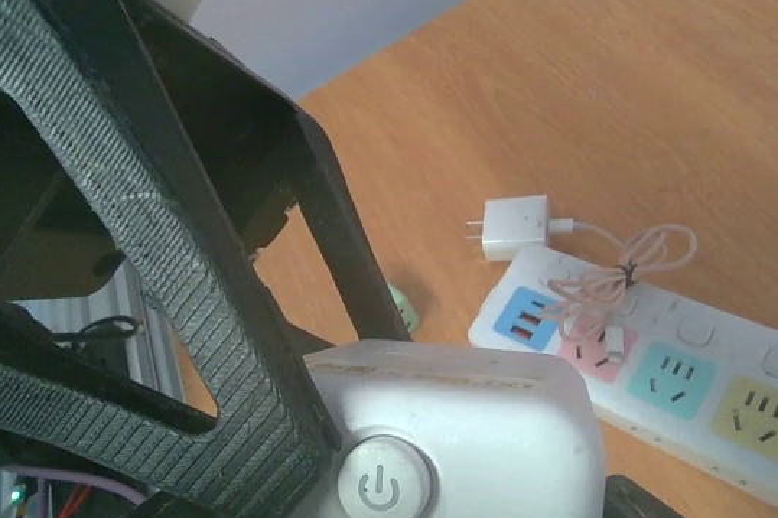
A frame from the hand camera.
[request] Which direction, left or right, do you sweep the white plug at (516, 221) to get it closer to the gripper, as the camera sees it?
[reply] left
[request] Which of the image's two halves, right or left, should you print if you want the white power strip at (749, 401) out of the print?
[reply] left
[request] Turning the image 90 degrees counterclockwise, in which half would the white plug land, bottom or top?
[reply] top
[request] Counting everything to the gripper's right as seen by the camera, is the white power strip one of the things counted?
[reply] yes
